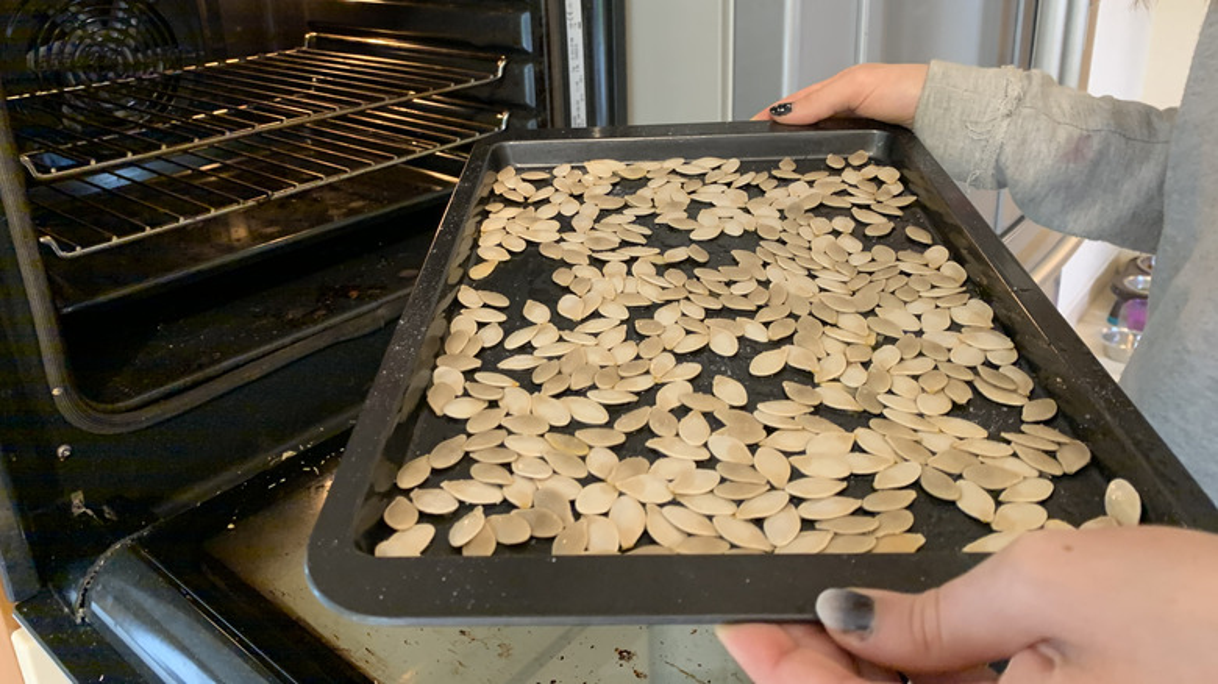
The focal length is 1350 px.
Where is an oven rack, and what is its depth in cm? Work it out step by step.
Pixel: (228, 100)
Edge pixels: (17, 138), (500, 58)
Apparent span = √((500 − 17)² + (138 − 58)²) = 490 px
Real span ≈ 40.0 cm
Depth = focal length × real span / apparent span = 1350 × 40.0 / 490 = 110.2 cm
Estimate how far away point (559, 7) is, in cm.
106.3
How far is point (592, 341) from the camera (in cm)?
82.7
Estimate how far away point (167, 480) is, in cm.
90.7
